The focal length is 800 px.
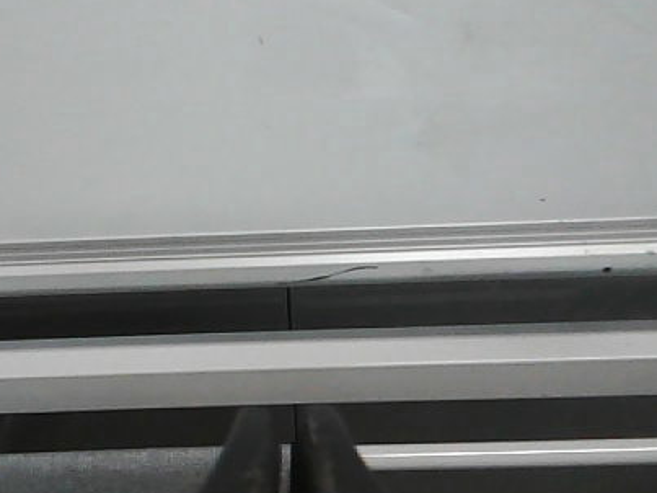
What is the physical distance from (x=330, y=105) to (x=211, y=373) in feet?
0.36

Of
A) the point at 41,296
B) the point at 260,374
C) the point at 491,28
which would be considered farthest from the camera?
the point at 260,374

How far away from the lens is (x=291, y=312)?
282 mm

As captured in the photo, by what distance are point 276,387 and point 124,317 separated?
6.0cm

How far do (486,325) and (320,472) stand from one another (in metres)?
0.21

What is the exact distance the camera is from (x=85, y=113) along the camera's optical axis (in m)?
0.23

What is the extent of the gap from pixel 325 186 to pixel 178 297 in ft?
0.22

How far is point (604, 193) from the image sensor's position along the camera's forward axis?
25.2 cm

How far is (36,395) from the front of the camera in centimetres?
28.9

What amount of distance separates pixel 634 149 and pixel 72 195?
0.554 ft

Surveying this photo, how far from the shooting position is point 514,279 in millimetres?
272

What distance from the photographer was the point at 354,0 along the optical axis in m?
0.21

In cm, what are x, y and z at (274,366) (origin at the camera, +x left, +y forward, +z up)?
(1.9, 28.5, -4.3)

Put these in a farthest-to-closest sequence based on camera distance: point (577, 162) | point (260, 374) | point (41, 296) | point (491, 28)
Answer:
1. point (260, 374)
2. point (41, 296)
3. point (577, 162)
4. point (491, 28)

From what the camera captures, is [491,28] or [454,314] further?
[454,314]

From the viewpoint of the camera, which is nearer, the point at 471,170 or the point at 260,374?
the point at 471,170

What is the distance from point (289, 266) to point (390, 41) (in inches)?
3.14

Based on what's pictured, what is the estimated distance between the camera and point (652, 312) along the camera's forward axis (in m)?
0.29

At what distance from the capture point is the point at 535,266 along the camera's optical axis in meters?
0.27

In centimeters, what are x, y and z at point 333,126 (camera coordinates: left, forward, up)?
(-0.1, 23.3, 3.5)

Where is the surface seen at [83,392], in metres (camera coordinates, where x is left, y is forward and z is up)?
(0.089, 0.289, -0.053)

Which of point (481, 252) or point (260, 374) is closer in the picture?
point (481, 252)

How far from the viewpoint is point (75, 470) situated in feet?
1.05
